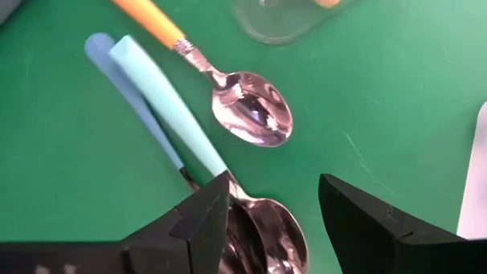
(1) on the wrist cam picture how far up or down is the teal-handled spoon at <185, 116> from where the fingers aim
[cm]
Solution: 1.1 up
(2) Give the along-axis distance from the fingertip plane to the orange spoon at <217, 76>. [cm] Just the number.
Solution: 8.9
(3) What's the left/right, up/down, in/out move that gets the jaws onto the light blue spoon at <128, 88> in cm?
Solution: 9.9 to the left; 2.7 up; 8.7 forward
(4) The orange spoon at <217, 76> is on the left or the right of the end effector?
Solution: left
